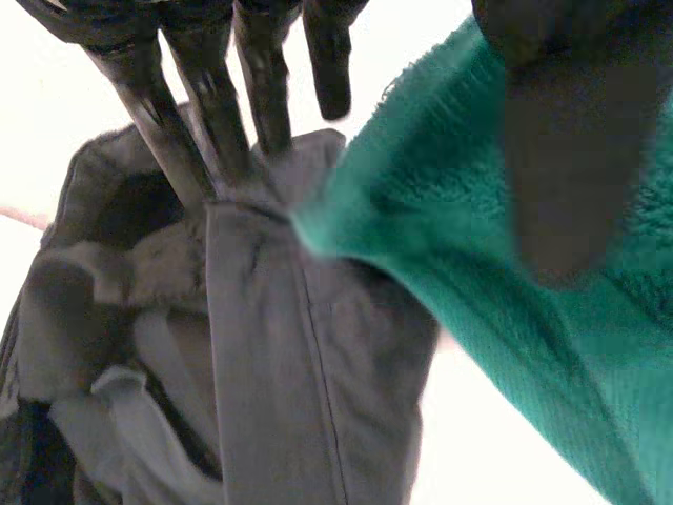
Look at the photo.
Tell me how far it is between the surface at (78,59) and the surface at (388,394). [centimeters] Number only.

57.4

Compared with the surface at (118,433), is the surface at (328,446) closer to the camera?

Yes

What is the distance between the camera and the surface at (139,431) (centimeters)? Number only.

20.8

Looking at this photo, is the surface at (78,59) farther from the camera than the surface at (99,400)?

Yes

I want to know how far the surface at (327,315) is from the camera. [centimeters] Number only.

15.2

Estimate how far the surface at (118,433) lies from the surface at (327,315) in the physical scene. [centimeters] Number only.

15.0

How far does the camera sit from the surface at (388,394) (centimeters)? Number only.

15.0

